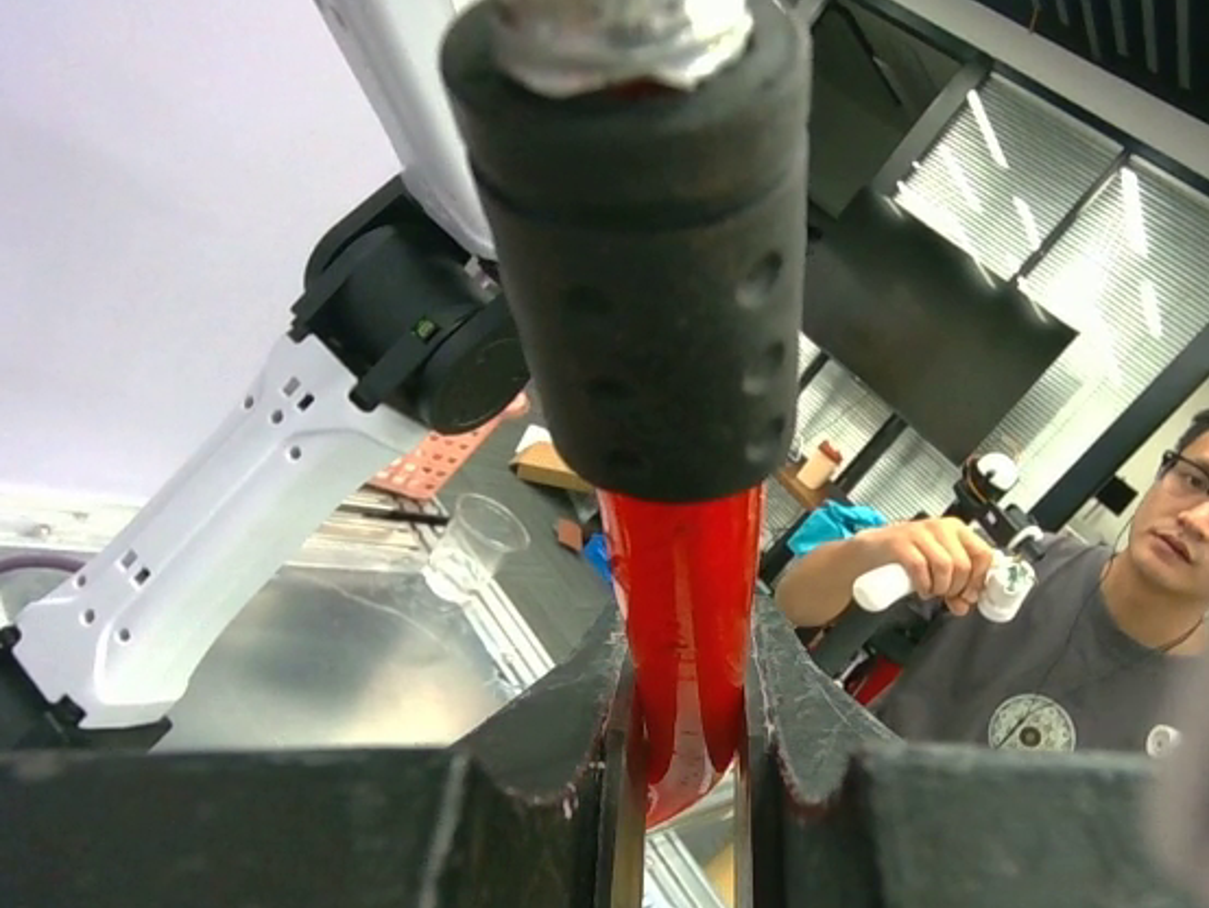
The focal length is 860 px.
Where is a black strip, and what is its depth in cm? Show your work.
Position in the image: (932, 123)
Edges: (876, 193), (981, 62)
Size in pixels = sqrt((981 - 876)^2 + (193 - 62)^2) = 168 px
Actual size ≈ 71.7 cm
Depth = focal length * actual size / size in pixels = 860 * 71.7 / 168 = 367.0 cm
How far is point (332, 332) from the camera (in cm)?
36.9
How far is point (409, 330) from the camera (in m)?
0.35
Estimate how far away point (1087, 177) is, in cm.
365.8
